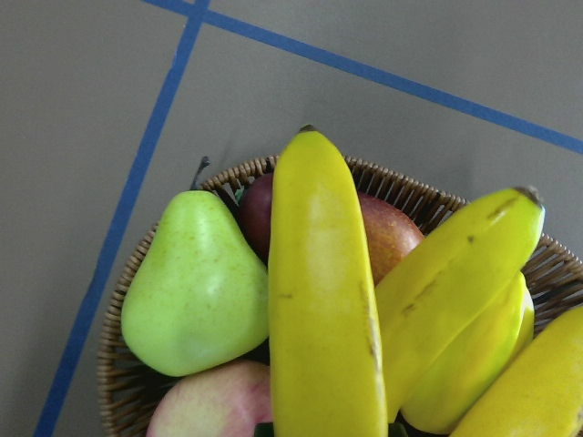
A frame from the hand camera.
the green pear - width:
6.9 centimetres
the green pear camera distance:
18.2 centimetres
